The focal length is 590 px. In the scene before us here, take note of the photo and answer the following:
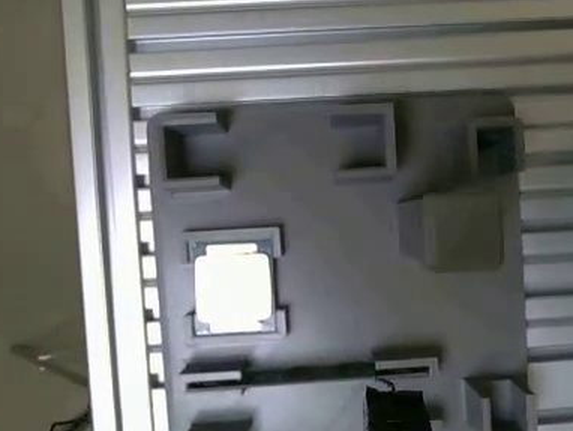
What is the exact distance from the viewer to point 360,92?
0.348 m

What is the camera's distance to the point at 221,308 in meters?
0.328

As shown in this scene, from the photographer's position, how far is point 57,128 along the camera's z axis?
46.19 inches

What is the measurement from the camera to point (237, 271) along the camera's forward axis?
328 millimetres

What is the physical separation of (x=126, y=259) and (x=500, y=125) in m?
0.224

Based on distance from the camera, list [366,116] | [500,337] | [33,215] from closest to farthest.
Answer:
[366,116] < [500,337] < [33,215]

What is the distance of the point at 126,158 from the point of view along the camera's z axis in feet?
1.161

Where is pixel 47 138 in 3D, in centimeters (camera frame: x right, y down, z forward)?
(-45.3, -14.4, 117.4)

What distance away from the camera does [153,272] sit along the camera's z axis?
35.2 cm

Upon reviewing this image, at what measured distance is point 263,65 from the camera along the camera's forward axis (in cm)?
35.1

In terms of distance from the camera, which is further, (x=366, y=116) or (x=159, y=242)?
(x=159, y=242)

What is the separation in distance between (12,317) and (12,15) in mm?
576

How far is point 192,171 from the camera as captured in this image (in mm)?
345

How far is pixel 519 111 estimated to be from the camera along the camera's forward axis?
1.130 ft

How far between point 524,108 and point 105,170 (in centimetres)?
25.1

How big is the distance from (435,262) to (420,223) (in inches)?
0.72

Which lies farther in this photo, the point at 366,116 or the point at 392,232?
the point at 392,232

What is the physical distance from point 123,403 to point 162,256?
0.300 ft

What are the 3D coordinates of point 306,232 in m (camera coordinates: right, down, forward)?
(0.012, 0.010, 0.341)

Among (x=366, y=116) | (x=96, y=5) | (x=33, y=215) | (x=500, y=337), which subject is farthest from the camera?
(x=33, y=215)

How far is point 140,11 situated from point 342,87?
12.6 cm

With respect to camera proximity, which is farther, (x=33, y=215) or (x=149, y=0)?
(x=33, y=215)

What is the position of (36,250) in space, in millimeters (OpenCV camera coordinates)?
(-474, 67, 1165)
